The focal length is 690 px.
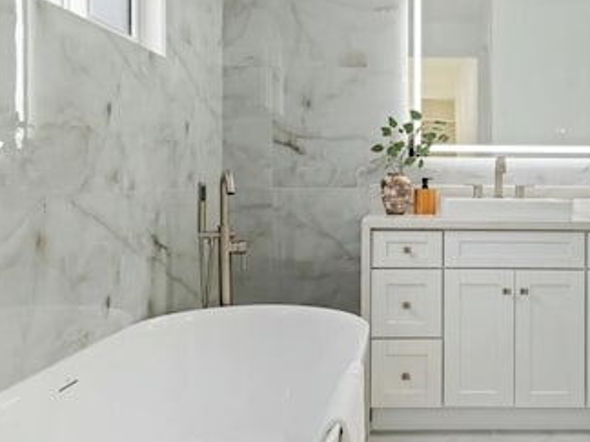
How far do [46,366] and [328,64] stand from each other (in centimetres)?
200

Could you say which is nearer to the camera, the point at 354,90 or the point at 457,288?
the point at 457,288

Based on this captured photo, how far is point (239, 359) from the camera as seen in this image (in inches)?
93.7

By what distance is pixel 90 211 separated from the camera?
2.08m

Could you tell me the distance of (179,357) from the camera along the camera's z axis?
2.27 metres

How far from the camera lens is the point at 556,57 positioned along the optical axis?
3.17 meters

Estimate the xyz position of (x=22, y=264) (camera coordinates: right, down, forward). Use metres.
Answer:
(-0.63, 0.10, 1.75)

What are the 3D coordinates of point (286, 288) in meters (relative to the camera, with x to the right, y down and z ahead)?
(-0.03, 0.32, 3.42)

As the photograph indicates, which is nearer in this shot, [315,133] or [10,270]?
[10,270]

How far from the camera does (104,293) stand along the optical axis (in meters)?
2.18

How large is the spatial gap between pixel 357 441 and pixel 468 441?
1.52 meters

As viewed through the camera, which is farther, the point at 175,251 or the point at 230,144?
the point at 230,144

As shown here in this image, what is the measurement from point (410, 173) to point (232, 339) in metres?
1.35

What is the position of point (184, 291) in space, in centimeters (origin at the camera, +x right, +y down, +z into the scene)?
(-43, 28, 288)

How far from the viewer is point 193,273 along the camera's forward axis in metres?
2.98

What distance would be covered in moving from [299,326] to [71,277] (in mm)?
772

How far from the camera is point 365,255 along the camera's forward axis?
112 inches

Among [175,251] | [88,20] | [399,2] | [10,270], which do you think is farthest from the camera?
[399,2]

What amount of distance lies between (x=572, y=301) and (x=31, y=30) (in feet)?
7.13

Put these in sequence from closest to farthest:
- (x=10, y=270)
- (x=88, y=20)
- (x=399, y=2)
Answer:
1. (x=10, y=270)
2. (x=88, y=20)
3. (x=399, y=2)

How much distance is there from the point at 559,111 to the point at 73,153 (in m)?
2.26

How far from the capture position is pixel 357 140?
3330 mm

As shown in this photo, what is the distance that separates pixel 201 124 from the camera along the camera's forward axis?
310 centimetres
